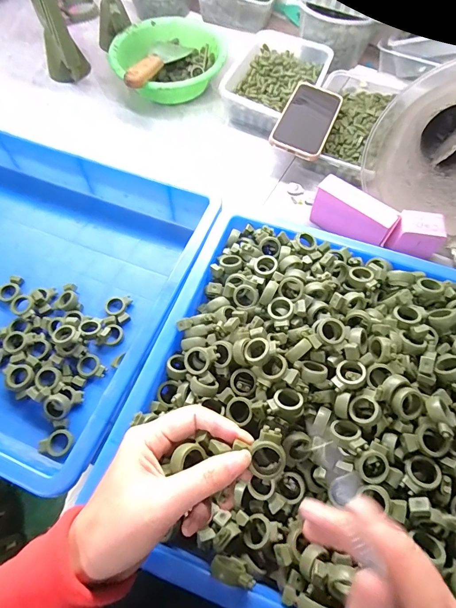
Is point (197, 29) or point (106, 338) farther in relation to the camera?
point (197, 29)

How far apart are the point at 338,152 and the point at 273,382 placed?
42.4cm

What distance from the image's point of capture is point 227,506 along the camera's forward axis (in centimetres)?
24.3

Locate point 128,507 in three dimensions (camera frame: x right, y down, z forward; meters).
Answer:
(-0.060, 0.124, 0.214)

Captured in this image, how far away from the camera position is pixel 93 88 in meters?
0.66

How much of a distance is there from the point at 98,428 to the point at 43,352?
153mm

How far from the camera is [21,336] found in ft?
1.40

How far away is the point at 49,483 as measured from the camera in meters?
0.30

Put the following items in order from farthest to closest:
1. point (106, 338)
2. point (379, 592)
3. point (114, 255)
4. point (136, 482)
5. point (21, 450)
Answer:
point (114, 255) > point (106, 338) > point (21, 450) > point (136, 482) > point (379, 592)

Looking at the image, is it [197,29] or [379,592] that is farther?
[197,29]

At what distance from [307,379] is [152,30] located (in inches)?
27.27

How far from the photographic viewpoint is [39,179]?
565 millimetres

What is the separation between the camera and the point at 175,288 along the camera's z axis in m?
0.39

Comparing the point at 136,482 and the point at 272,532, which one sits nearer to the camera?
the point at 136,482

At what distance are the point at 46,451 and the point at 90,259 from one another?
0.814ft

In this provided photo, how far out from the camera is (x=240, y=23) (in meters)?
0.74

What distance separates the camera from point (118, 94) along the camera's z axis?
0.65 metres

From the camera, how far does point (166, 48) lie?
0.67 meters

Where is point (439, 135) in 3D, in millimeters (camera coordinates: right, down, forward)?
(357, -285, 596)

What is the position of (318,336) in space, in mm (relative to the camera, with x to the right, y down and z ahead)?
(88, 32, 342)

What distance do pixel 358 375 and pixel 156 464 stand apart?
0.19 m

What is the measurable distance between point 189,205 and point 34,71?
0.56 m

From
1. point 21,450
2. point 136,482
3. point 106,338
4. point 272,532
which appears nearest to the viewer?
point 136,482
